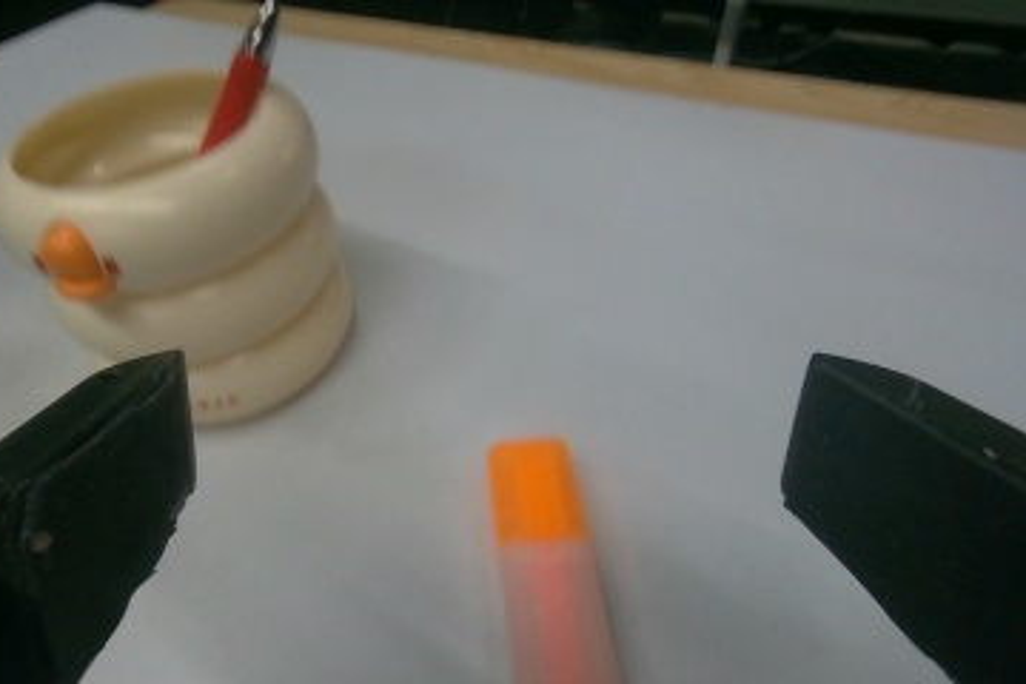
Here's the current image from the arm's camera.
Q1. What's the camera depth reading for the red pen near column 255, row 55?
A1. Approximately 0.187 metres.

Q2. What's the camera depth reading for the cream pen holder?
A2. Approximately 0.169 metres.

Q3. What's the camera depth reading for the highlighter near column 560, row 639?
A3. Approximately 0.155 metres.

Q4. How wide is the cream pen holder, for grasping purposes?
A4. The cream pen holder: about 0.086 metres.

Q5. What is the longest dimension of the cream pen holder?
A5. 0.124 metres or so.

